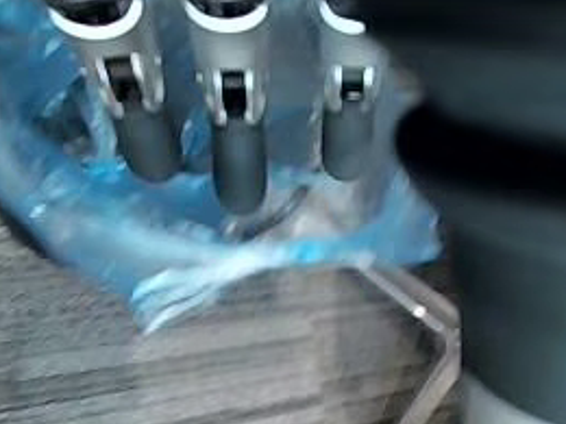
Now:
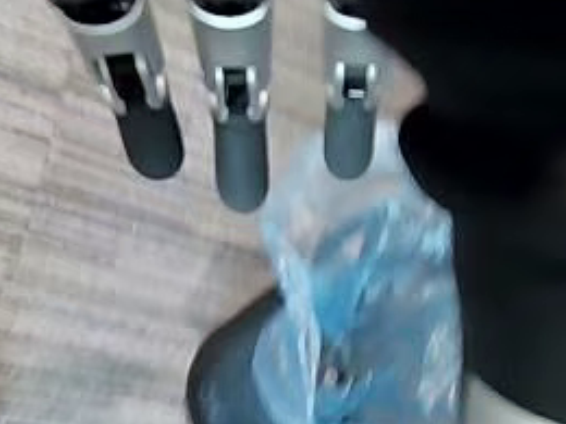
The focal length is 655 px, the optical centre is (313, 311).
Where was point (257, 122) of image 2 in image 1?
on the gripper
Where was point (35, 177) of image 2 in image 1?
out of view
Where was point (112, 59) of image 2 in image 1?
on the gripper
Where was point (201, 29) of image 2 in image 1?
on the gripper
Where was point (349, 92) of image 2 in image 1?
on the gripper
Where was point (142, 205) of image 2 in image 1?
out of view
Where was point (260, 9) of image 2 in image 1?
on the gripper
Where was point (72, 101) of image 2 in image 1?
out of view
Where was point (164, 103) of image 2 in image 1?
on the gripper
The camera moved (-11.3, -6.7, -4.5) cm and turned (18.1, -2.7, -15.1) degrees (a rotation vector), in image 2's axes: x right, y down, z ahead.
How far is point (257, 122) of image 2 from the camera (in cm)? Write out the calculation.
Same point in image 1: it moves with the camera, so can't triangulate
Depth ≈ 15.7 cm
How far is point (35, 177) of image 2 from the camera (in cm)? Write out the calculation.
Same point in image 1: out of view, so can't triangulate
Depth ≈ 59.9 cm
